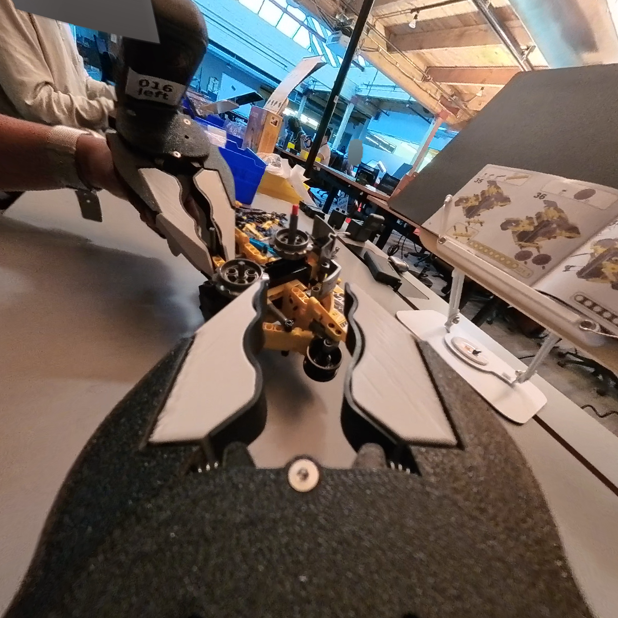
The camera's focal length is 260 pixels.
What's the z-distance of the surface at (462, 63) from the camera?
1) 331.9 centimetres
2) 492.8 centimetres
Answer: 2
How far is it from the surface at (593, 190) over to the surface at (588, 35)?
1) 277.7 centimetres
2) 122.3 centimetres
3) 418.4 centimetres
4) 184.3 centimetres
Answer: 3
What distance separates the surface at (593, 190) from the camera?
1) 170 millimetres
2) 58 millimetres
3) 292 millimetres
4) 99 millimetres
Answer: 3
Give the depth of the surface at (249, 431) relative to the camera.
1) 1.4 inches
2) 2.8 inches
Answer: 2
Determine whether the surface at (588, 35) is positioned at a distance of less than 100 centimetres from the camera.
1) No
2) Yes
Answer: 1
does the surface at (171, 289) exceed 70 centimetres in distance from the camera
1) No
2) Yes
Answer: 1
